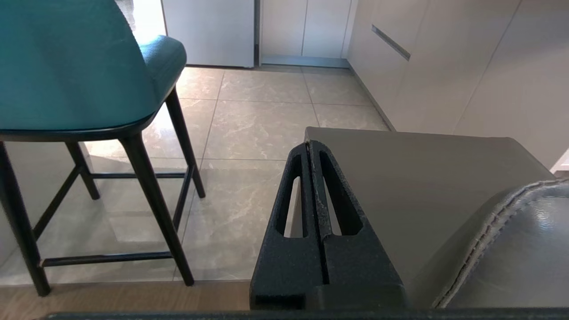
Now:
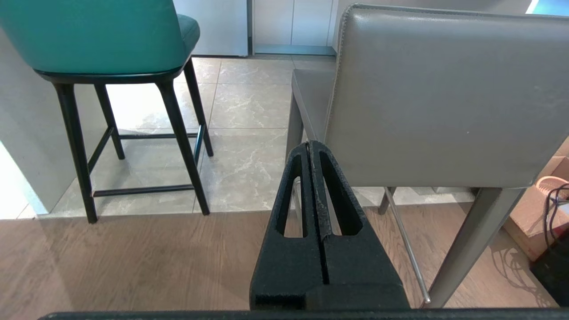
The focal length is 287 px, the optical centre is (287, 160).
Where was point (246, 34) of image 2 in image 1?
[253, 42]
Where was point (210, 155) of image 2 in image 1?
[202, 197]
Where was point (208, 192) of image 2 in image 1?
[194, 251]
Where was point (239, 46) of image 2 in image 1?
[244, 56]
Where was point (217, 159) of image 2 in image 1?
[209, 202]
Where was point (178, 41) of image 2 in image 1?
[145, 84]
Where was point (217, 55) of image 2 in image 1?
[219, 66]
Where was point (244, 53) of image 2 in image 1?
[250, 64]
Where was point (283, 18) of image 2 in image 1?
[294, 26]
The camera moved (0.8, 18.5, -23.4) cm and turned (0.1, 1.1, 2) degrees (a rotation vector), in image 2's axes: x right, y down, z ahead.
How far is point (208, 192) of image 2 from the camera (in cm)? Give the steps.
In image 1: (194, 251)
Lens distortion: small
Corrected for the turn = (194, 251) rotated by (-0.1, -1.1, -2) degrees = (191, 255)
Shift in y = 255 - 192 = 63 px
Pixels from centre = 255 - 160 = 95 px
Depth = (focal length · move down - pixels from centre · move ahead) / shift = (287 · 18.5 - 95 · (-23.4)) / 63 = (5309.5 - (-2223)) / 63 = 7532.5 / 63 = 119.6 cm
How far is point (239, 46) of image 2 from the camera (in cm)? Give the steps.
In image 1: (244, 56)
Lens distortion: small
Corrected for the turn = (244, 56) rotated by (-0.1, -1.1, -2) degrees = (235, 58)
Shift in y = 58 - 46 = 12 px
Pixels from centre = 58 - 160 = -102 px
Depth = (focal length · move down - pixels from centre · move ahead) / shift = (287 · 18.5 - (-102) · (-23.4)) / 12 = (5309.5 - 2386.8) / 12 = 2922.7 / 12 = 243.6 cm
